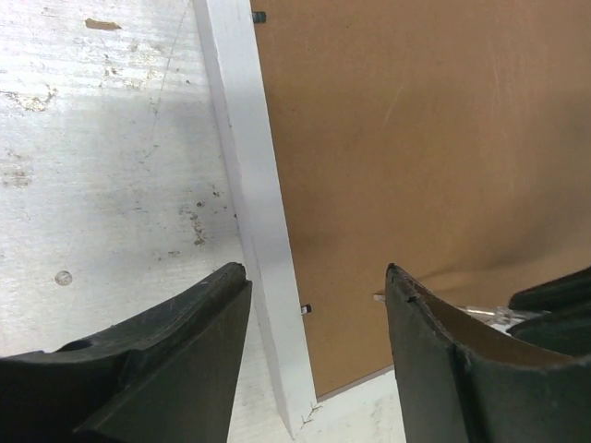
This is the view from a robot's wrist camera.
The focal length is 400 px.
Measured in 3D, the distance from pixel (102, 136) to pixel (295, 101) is 3.3 inches.
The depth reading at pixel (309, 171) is 7.6 inches.
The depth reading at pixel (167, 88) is 7.2 inches.
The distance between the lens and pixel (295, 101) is 7.2 inches.
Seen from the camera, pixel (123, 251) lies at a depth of 7.6 inches.
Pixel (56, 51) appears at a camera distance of 6.5 inches.
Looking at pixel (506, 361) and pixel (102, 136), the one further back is pixel (102, 136).
